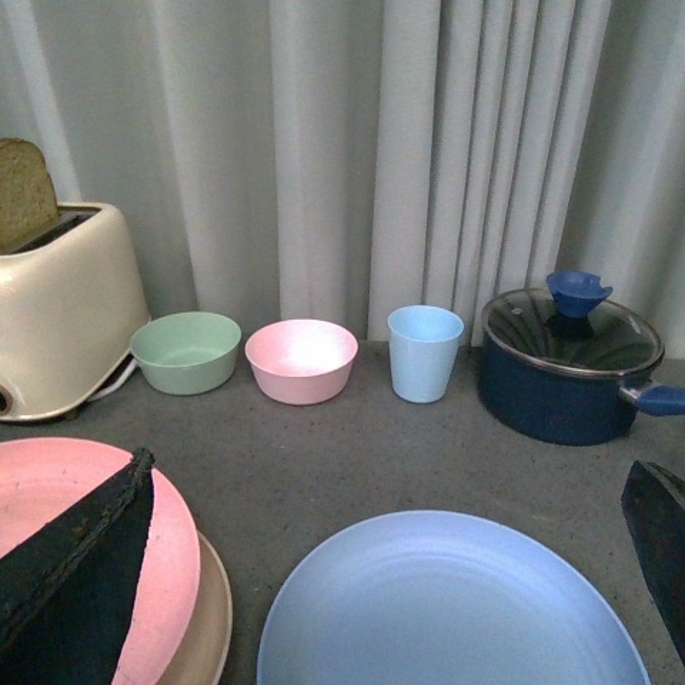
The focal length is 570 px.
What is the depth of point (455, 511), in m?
0.458
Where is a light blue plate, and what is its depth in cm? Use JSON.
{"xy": [445, 598], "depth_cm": 38.3}
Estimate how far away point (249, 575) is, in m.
0.404
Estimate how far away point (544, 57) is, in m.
0.499
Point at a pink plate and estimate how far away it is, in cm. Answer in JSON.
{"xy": [9, 488], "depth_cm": 40.3}
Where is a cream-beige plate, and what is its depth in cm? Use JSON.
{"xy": [199, 662], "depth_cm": 32.3}
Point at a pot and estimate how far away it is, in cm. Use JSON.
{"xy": [572, 357], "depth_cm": 50.0}
